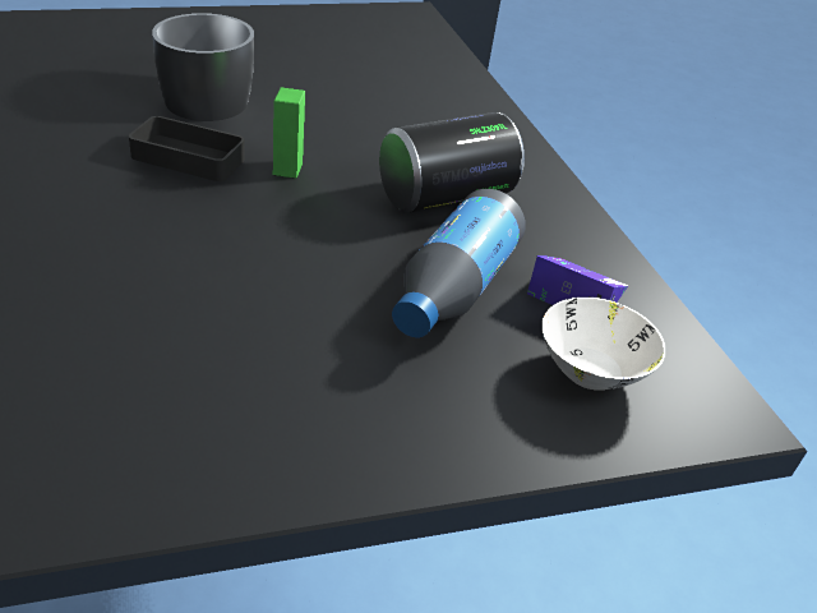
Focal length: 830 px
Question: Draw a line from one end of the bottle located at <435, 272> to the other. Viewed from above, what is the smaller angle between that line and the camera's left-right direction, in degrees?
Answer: 64 deg.

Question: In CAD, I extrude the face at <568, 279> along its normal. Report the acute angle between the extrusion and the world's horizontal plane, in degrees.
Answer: 0 deg.

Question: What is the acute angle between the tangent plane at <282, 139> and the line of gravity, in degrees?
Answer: 0 deg.

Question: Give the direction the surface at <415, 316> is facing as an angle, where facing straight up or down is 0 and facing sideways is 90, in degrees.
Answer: 90 deg.

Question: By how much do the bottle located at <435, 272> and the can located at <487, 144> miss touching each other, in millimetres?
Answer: 22 mm.

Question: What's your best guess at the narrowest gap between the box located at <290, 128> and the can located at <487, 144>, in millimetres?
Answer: 74 mm.

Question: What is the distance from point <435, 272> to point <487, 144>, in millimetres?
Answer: 176 mm.

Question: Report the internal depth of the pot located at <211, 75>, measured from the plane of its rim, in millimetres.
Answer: 72 mm.

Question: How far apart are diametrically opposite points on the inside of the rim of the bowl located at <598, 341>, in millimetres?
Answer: 82 mm.

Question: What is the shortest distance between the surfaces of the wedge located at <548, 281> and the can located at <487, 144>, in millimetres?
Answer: 82 mm.

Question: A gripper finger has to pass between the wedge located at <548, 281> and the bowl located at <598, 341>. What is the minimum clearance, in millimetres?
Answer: 13 mm.

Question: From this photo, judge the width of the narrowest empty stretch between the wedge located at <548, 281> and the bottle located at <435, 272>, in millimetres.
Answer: 23 mm.

